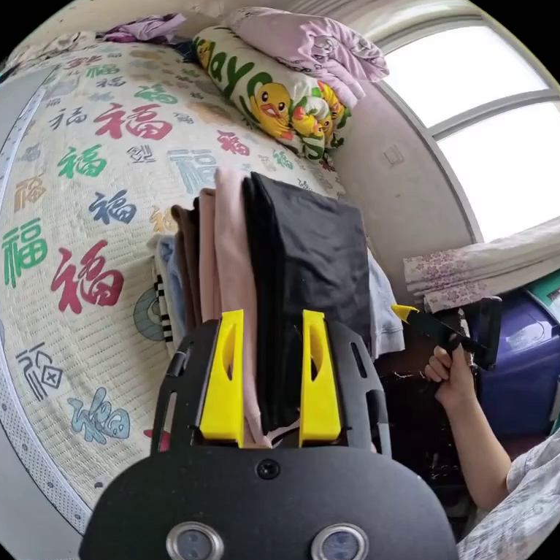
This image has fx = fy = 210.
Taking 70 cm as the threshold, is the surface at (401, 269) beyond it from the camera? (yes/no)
yes

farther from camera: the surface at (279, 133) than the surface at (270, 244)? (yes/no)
yes

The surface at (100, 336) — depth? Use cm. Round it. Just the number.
21

